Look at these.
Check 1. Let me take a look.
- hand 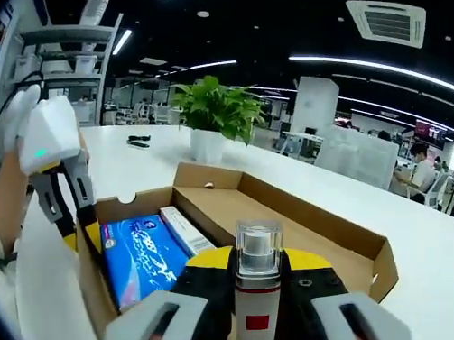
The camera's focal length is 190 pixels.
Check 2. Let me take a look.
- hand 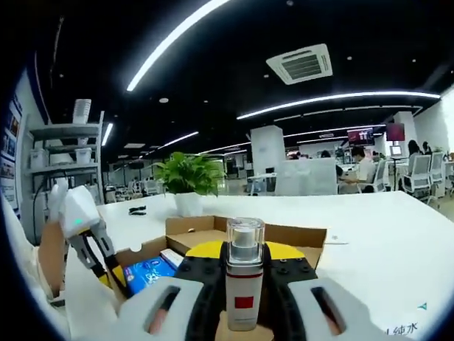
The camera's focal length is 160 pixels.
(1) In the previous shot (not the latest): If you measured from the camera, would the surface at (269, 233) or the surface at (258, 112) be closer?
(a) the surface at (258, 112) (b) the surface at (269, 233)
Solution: (b)
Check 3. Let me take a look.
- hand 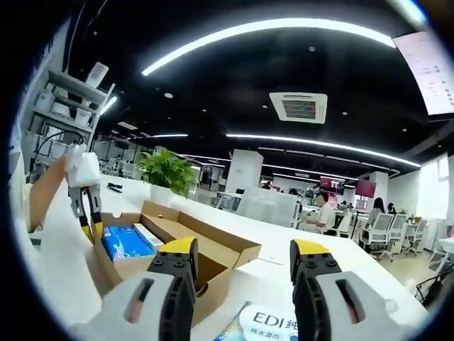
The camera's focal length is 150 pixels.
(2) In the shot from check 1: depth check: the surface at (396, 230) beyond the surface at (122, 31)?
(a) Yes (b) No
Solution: (b)
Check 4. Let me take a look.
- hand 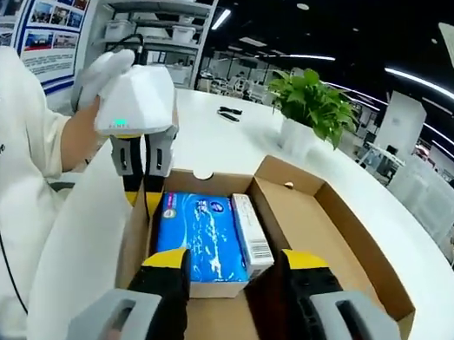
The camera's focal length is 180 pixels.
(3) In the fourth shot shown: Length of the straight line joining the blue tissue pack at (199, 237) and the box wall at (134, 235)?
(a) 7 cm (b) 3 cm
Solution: (a)
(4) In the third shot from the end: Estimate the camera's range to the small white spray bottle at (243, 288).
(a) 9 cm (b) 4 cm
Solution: (a)
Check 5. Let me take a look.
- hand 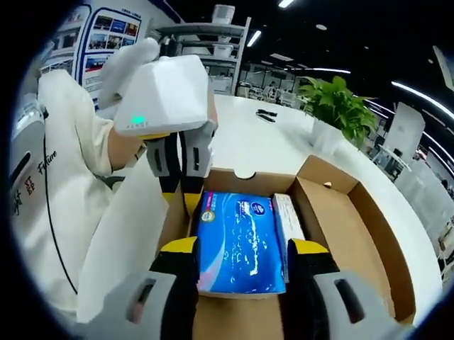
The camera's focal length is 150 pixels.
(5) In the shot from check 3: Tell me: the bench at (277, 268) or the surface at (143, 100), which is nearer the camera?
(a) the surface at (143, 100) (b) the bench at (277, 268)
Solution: (b)
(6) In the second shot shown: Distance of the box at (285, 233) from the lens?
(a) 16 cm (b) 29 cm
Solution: (b)
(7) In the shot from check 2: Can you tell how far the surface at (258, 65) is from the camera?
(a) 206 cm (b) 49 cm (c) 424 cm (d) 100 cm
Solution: (a)
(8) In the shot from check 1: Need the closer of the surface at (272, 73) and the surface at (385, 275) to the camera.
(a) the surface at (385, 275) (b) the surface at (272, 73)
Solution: (a)
